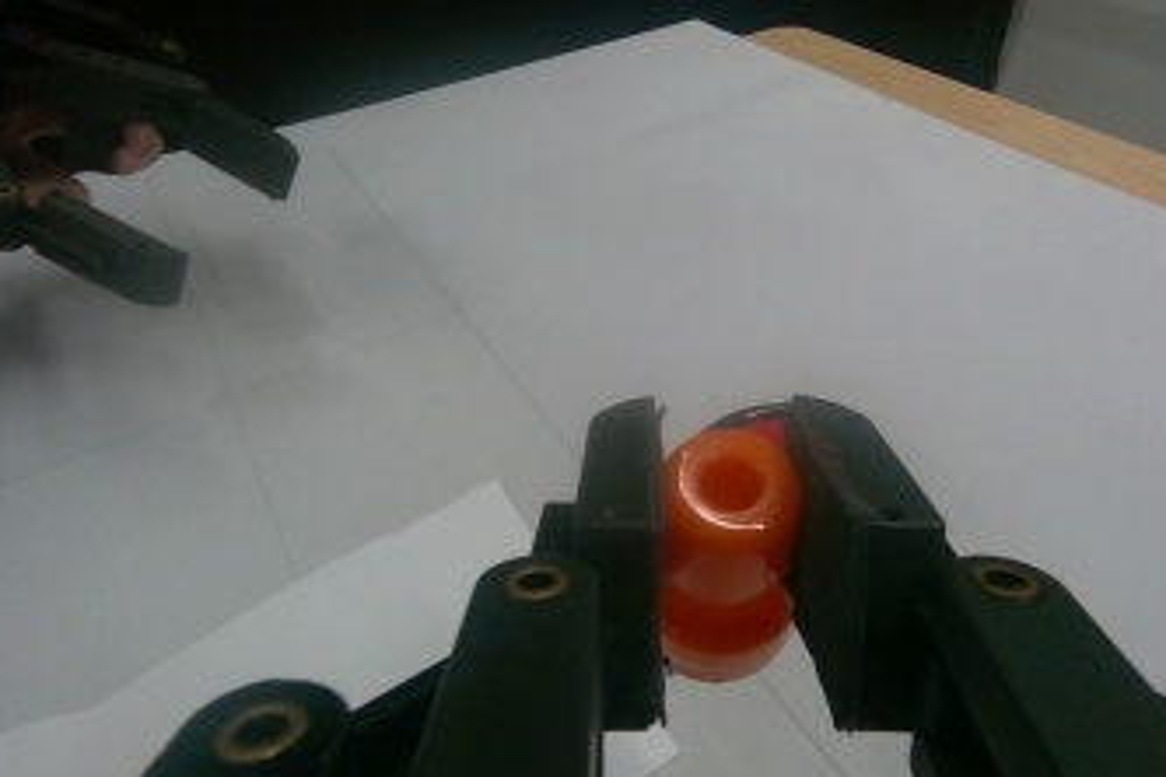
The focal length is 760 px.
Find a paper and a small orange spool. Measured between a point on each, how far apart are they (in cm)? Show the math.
Paper: at (355, 624), depth: about 21.0 cm
Small orange spool: at (733, 495), depth: about 9.6 cm
Gap in the image plane: about 10.4 cm
Depth gap = 21.0 - 9.6 = 11.4 cm
Total distance = sqrt(gap in the image plane^2 + depth gap^2) = sqrt(10.4^2 + 11.4^2) = 15.4 cm
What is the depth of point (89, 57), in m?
0.26
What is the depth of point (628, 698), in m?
0.08
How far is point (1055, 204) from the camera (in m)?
0.36
